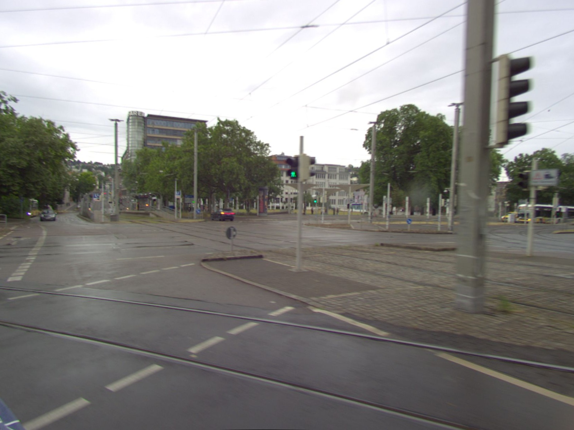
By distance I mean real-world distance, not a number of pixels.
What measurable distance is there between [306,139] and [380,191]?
67934mm

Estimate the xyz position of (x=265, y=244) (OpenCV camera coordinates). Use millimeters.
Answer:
(-1041, 1350, 16945)

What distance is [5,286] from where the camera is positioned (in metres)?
7.01

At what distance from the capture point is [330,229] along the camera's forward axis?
3281 cm

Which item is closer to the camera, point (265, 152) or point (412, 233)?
point (412, 233)

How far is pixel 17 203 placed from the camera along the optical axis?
51827 mm

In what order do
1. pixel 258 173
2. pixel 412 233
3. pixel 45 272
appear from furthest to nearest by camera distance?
pixel 258 173 > pixel 412 233 > pixel 45 272

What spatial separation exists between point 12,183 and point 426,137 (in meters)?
66.8

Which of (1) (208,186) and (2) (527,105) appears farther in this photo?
(1) (208,186)

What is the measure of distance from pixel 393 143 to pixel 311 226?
47002mm

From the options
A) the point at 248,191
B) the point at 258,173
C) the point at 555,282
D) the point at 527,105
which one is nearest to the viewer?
the point at 527,105

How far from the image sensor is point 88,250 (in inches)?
551

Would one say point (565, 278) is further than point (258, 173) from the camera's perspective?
No

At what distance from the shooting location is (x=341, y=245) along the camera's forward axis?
651 inches

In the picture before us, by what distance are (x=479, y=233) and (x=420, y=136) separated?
235 ft

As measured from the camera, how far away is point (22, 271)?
8938mm

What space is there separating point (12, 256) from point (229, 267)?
835 cm

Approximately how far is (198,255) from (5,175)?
35.7m

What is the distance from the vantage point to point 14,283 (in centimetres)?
737

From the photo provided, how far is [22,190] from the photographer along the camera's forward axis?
40.0m

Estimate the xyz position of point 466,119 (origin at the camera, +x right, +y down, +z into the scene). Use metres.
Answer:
(2.48, -1.30, 5.12)

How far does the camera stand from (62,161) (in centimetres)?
5216

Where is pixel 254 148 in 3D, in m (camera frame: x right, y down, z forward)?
(-5.36, -10.68, 58.90)
